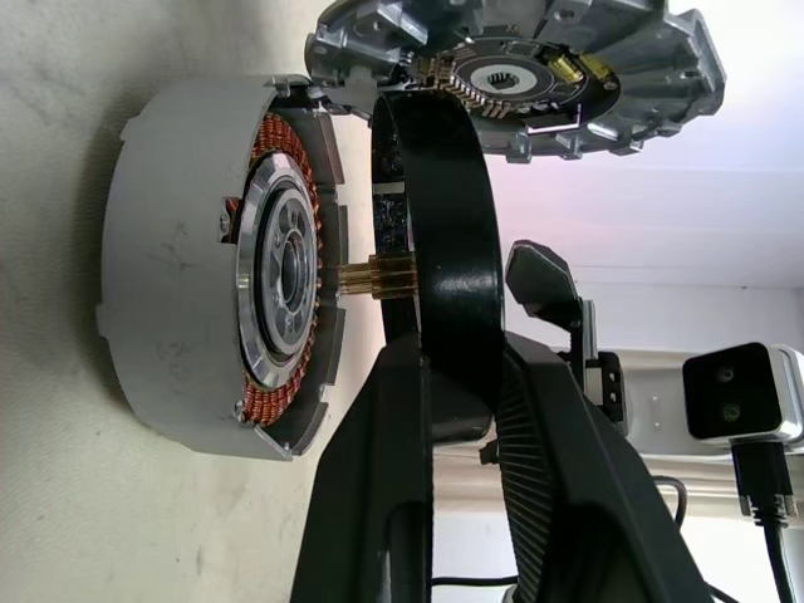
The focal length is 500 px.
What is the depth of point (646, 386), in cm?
24.5
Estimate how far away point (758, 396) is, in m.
0.209
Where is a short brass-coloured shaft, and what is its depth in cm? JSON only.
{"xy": [376, 278], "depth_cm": 13.0}
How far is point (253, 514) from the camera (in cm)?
18.4
